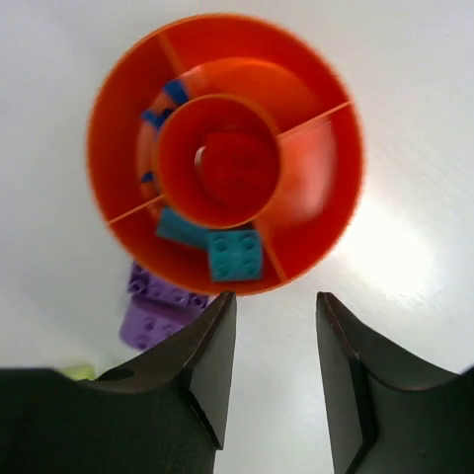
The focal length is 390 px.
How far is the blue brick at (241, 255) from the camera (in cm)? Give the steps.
Physical span ~ 3.2 cm
Edge pixels: (209, 256), (262, 255)
Apparent span = sqrt((262 - 209)**2 + (256 - 255)**2) = 53 px
Depth = focal length * physical span / apparent span = 390 * 3.2 / 53 = 23.5 cm
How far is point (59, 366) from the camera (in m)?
0.33
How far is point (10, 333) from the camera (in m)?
0.32
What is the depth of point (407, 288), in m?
0.32
